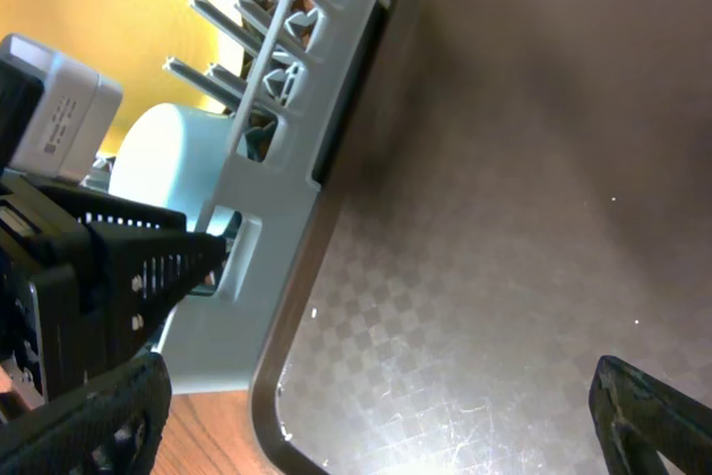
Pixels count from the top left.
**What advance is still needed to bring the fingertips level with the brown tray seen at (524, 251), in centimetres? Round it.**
~16 cm.

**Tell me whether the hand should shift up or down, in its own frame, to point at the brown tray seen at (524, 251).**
Down.

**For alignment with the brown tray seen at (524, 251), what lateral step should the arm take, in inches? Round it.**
Right by 4 in.

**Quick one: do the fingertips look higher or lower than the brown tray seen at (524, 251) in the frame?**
Lower.

